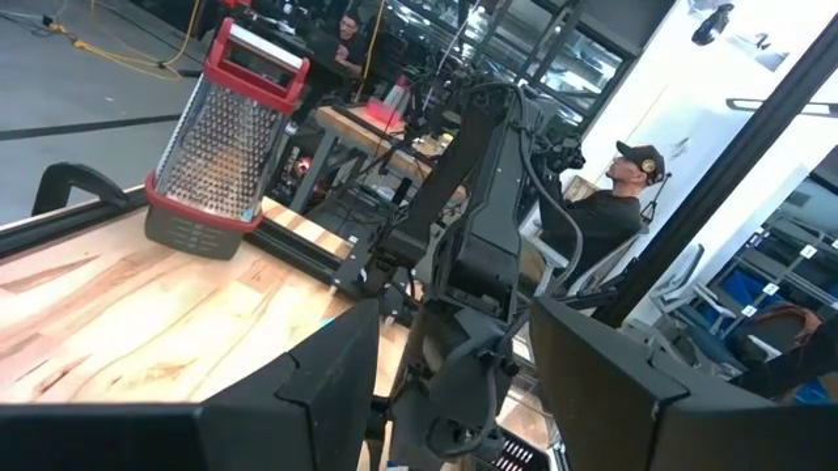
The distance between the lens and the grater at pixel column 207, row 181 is 22.2 inches.
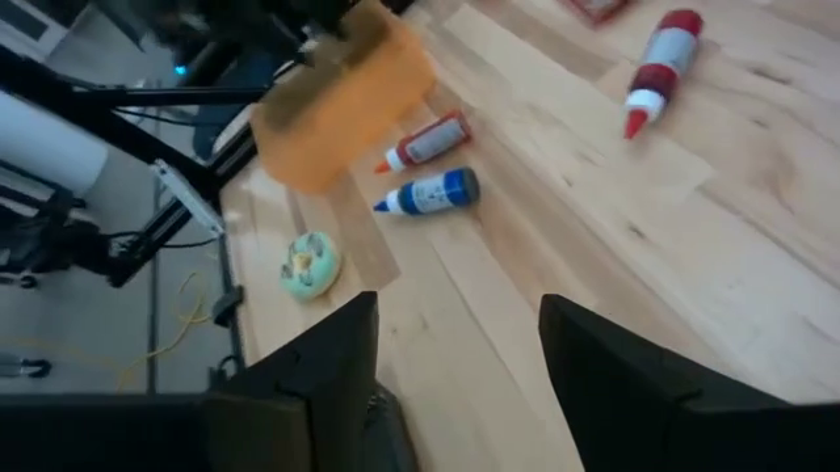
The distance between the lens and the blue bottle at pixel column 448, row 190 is 16.5 inches.
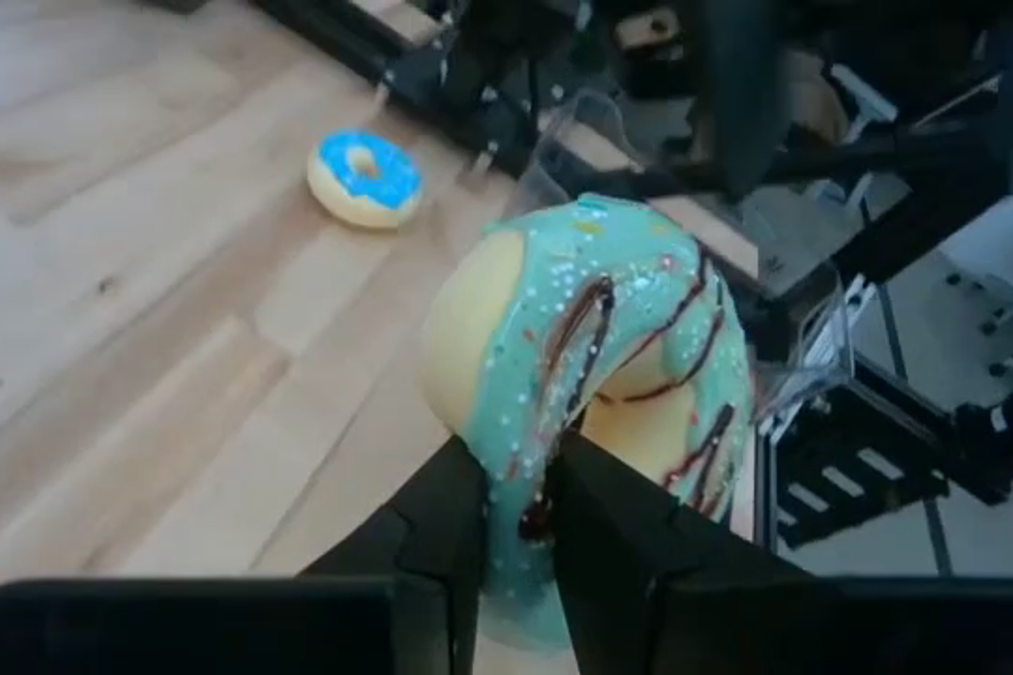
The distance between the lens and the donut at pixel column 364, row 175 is 16.7 inches.
